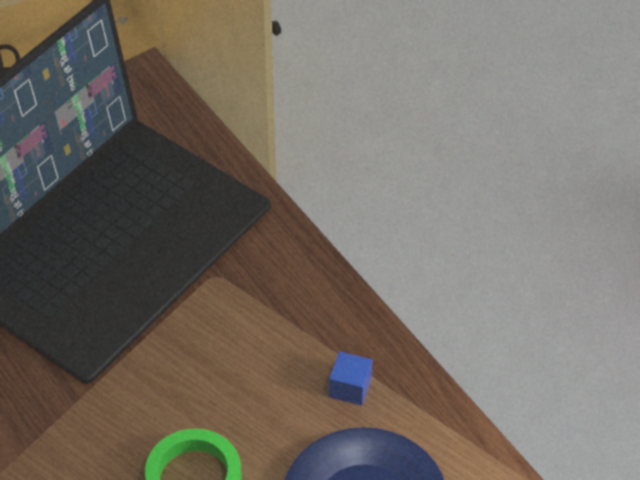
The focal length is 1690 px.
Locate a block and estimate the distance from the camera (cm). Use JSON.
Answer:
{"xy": [350, 378], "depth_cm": 189.4}

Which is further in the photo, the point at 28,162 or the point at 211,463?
the point at 28,162

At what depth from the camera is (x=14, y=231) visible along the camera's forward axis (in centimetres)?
206.0

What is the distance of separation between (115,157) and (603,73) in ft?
5.17

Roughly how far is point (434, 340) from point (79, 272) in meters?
1.13

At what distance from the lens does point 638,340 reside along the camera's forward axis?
303.5 centimetres

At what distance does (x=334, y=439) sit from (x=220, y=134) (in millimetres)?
490

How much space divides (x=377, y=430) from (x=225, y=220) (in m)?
0.35

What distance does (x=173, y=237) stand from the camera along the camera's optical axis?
2055 millimetres

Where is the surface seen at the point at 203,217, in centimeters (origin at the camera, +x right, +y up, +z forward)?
(-14.3, 2.8, 207.5)

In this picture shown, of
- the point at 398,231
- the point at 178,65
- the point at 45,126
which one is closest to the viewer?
the point at 45,126

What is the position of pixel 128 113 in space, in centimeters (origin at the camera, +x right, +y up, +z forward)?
(-24.4, 16.1, 215.5)

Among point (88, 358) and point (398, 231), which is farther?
point (398, 231)

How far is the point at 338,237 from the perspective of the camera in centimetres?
318.1

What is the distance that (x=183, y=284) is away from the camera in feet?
6.60

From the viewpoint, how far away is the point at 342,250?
316.1 centimetres

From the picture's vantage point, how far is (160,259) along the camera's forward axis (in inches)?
80.08

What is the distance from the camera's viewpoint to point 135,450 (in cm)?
188.1
